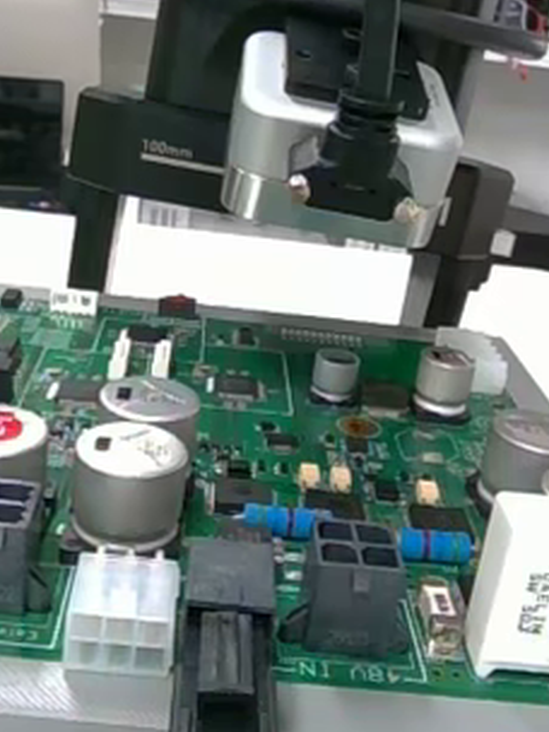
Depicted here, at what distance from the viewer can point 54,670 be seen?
127 millimetres

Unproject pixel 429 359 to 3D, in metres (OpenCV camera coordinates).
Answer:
(0.036, -0.001, 0.219)

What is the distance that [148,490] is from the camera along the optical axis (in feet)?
0.496

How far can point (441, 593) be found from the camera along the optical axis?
15.0 cm

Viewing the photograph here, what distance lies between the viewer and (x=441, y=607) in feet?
0.482

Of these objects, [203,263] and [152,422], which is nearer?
[152,422]

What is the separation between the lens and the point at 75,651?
127 millimetres

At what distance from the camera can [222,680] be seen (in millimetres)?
112

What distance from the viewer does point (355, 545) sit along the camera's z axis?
0.140m

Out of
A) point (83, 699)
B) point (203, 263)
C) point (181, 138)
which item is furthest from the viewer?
point (203, 263)

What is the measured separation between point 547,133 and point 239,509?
290.7 centimetres

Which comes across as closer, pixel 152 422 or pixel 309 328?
pixel 152 422

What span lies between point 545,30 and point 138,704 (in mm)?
2749

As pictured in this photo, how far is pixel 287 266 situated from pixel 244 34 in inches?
22.60

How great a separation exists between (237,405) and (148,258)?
0.563 metres

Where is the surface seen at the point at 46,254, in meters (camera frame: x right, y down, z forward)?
(-0.177, -0.087, 0.732)

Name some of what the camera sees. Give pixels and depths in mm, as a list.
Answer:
- black header (227,579): 132 mm

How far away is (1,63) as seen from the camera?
1.731 meters
